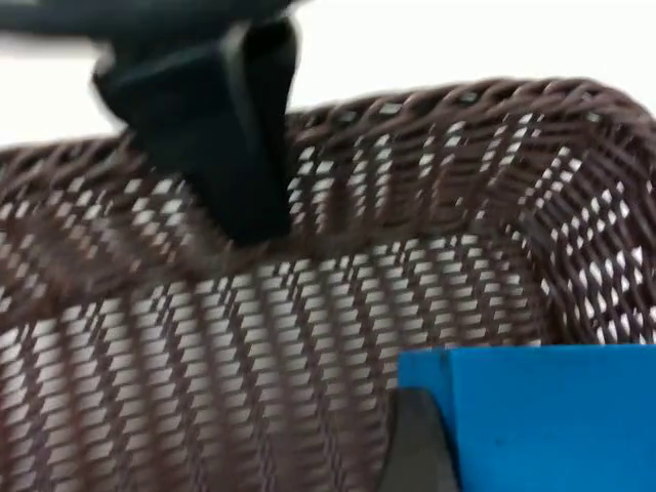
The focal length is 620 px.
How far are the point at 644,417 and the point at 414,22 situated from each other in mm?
417

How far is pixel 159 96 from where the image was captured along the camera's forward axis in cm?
14.8

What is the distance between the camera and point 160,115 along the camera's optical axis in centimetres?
15.4

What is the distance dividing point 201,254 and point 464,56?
0.863 feet

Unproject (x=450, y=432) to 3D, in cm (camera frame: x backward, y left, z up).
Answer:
(-10.5, -2.1, -2.8)

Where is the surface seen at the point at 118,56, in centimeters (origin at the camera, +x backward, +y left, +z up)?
(-13.9, 4.6, 4.6)

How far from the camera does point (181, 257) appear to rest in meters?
0.277

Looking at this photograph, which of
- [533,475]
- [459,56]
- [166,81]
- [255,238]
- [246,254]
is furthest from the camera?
[459,56]

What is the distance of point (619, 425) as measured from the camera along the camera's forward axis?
10.5cm

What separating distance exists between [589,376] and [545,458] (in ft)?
0.052

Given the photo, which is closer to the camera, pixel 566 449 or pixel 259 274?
pixel 566 449

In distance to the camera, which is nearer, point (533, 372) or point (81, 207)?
point (533, 372)

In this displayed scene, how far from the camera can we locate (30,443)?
26.0cm

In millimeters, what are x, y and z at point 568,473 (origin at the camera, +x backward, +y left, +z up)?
(-104, -40, -34)

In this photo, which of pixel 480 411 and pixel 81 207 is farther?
pixel 81 207

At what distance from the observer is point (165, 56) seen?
145 millimetres

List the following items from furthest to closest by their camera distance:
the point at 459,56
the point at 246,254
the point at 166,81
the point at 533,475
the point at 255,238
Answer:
the point at 459,56, the point at 246,254, the point at 255,238, the point at 166,81, the point at 533,475

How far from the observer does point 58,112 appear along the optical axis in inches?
13.91

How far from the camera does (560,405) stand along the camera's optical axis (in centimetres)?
10.5

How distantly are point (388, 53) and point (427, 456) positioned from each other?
1.337 feet

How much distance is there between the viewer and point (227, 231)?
0.213 meters

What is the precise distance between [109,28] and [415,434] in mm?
111
